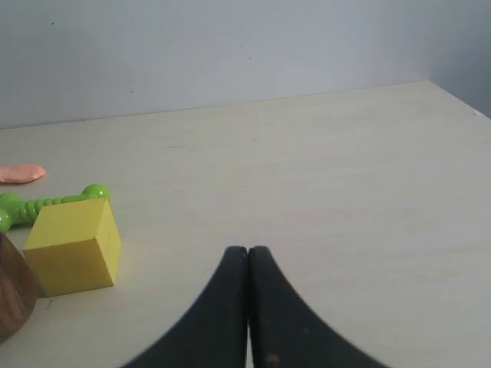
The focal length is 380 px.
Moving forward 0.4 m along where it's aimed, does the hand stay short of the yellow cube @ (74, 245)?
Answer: Nope
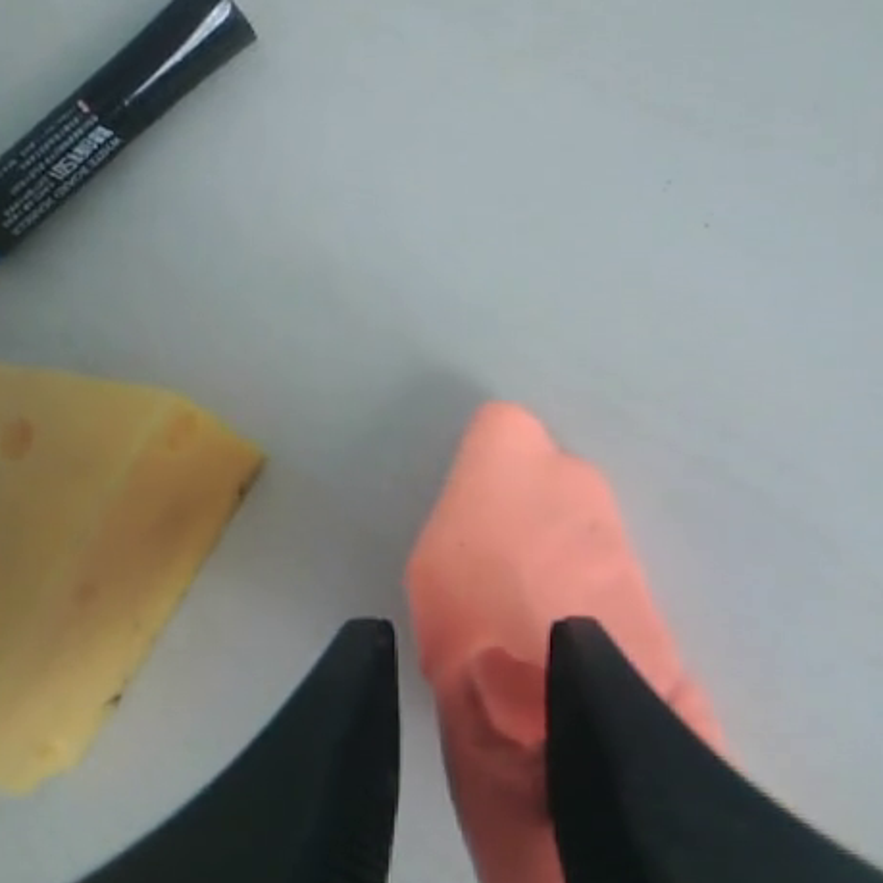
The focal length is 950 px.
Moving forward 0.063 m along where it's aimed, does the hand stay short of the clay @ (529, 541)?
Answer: Nope
